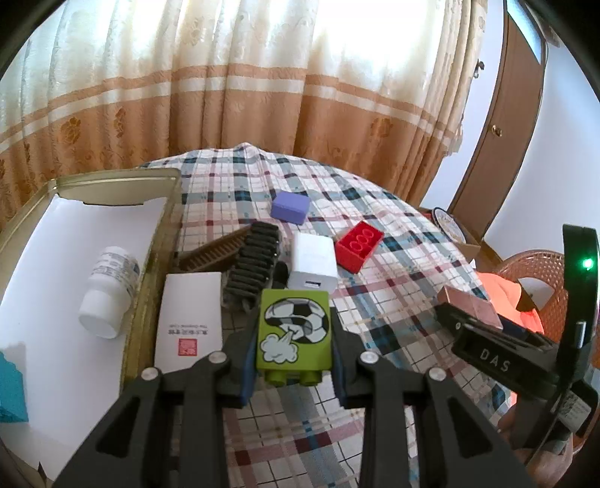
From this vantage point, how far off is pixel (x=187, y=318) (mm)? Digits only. 122
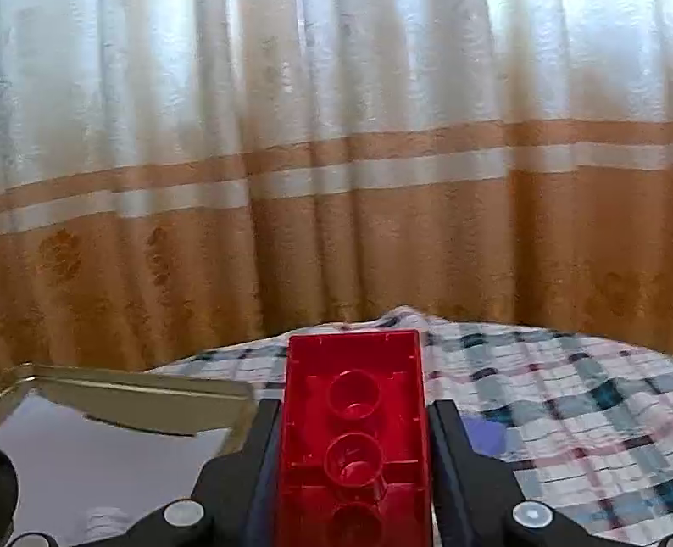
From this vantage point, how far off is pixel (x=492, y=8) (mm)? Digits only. 581
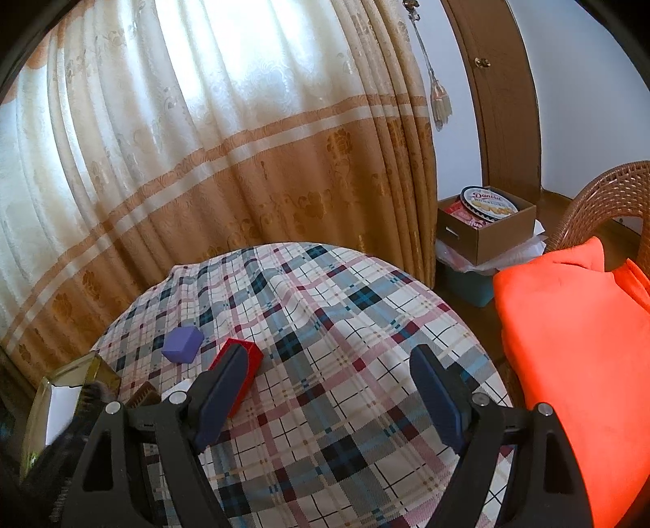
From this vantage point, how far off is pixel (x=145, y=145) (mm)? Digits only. 369
